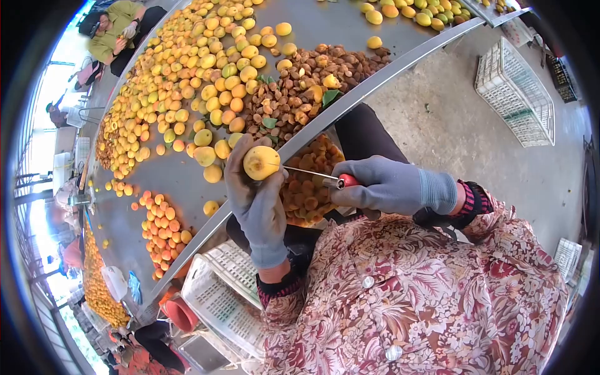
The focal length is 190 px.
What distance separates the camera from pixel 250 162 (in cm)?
20.3

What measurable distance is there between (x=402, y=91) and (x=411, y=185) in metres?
0.76

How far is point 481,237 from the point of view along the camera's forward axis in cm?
18.0

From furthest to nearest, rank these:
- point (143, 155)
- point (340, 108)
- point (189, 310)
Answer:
point (189, 310) > point (143, 155) > point (340, 108)

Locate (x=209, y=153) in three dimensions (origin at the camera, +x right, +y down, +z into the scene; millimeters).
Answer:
(-218, -102, 383)

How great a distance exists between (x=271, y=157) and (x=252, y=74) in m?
0.31

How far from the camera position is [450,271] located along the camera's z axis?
5.41 inches

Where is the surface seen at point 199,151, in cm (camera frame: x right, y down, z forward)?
(-25.8, -11.6, 39.9)

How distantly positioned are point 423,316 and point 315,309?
13.2 centimetres

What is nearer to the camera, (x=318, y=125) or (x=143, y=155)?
(x=318, y=125)

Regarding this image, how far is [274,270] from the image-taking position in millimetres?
263

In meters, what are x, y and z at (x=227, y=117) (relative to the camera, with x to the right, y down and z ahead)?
(-0.188, -0.195, 0.397)

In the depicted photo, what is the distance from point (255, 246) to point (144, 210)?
66.0 cm

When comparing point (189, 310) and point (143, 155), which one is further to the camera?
point (189, 310)

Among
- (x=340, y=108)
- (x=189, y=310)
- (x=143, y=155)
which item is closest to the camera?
(x=340, y=108)

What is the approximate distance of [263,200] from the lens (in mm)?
207

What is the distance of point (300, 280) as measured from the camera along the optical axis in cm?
30.1

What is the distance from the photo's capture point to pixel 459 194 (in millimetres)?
168

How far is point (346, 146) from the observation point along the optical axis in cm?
40.9

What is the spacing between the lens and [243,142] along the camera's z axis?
0.21m

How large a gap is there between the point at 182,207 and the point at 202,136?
23.7cm

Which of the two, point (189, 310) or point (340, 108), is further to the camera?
point (189, 310)

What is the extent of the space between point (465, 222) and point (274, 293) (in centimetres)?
28.6
